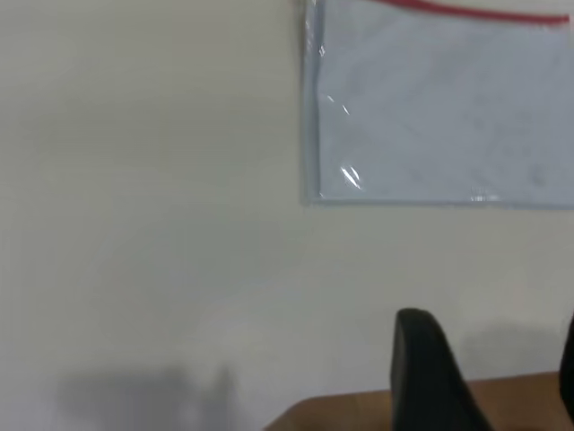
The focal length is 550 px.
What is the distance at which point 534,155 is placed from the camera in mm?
592

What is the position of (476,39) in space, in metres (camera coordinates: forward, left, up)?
(0.616, -0.204, 0.204)

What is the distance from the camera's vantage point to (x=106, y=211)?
18.94 inches

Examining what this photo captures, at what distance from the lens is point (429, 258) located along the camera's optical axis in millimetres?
536

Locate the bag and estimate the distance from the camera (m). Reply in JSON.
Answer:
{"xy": [439, 108], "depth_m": 0.583}

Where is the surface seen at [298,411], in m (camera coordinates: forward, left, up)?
(0.469, -0.004, -0.161)

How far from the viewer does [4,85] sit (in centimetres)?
49.1

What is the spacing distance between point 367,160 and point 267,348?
20.9 cm

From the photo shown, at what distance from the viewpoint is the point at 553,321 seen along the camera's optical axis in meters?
0.547

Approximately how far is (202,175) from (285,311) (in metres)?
0.146

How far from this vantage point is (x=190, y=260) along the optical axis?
485mm

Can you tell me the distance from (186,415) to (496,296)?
12.23 inches

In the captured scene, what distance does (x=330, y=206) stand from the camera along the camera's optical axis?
528 millimetres

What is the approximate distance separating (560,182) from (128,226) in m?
0.445

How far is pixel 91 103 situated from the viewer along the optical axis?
503 mm
